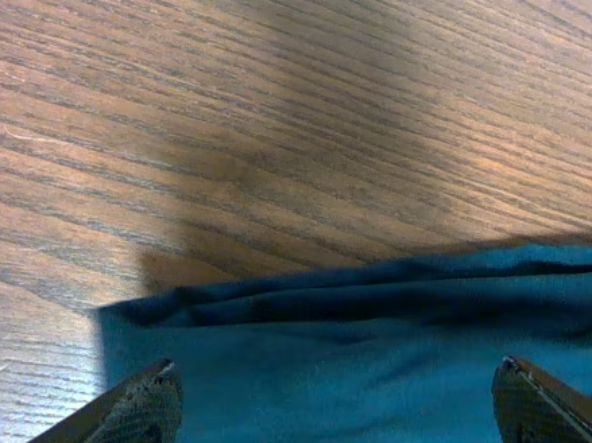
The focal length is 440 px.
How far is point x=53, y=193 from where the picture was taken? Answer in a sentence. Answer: As far as I can tell, point x=53, y=193 is 17 cm from the camera.
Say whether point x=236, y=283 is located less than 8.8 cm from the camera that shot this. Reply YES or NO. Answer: NO
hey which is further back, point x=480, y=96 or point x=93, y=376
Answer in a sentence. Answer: Comparing point x=93, y=376 and point x=480, y=96, the more distant object is point x=480, y=96.
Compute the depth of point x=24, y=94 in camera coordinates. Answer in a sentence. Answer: The scene depth at point x=24, y=94 is 17 cm.
